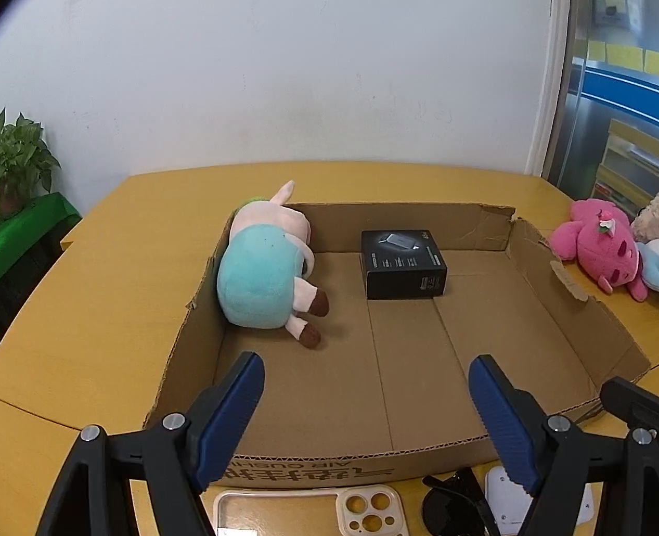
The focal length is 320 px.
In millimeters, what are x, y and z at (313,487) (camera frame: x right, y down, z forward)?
(-17, 173, 210)

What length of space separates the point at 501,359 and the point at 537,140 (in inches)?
35.37

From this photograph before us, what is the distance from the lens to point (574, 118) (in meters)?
0.742

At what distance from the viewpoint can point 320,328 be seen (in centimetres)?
35.5

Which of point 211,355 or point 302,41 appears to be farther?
point 302,41

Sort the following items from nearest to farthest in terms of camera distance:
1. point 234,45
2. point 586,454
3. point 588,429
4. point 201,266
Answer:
point 586,454
point 588,429
point 201,266
point 234,45

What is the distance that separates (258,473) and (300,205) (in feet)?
1.135

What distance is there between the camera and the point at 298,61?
0.708 metres

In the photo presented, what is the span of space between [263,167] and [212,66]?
1.074 feet

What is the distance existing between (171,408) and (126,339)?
0.194m

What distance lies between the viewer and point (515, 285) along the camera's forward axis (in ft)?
1.358

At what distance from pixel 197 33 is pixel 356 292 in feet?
2.610

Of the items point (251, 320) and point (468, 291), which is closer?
point (251, 320)

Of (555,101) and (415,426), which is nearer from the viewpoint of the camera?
(415,426)

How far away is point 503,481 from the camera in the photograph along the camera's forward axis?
0.186 m

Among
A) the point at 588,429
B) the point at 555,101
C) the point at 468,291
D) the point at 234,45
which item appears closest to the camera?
the point at 588,429

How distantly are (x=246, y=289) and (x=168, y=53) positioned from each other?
0.790m

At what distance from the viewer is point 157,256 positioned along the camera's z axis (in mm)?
481

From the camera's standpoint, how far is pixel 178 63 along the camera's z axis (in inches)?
26.40

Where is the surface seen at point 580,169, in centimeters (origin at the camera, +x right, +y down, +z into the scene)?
(82.0, -33.2, 78.0)

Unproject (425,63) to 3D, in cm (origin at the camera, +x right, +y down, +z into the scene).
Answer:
(24.7, -56.1, 71.7)

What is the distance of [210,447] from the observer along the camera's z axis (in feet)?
0.232

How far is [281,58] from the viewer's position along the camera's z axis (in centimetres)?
69.9
